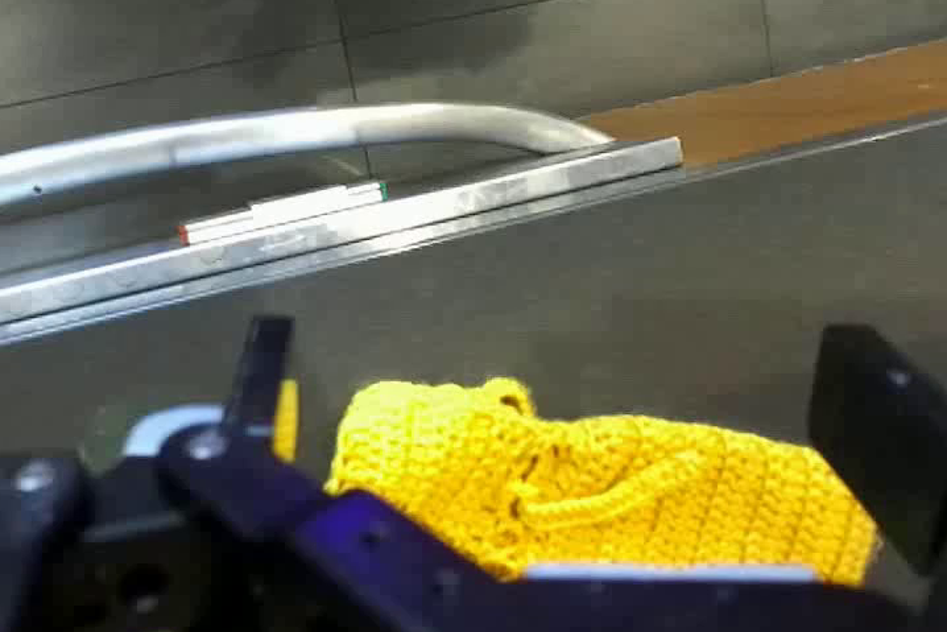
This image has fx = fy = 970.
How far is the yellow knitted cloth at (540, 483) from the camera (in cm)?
44.3
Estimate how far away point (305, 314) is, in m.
0.428
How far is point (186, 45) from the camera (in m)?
1.231
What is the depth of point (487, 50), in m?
1.310
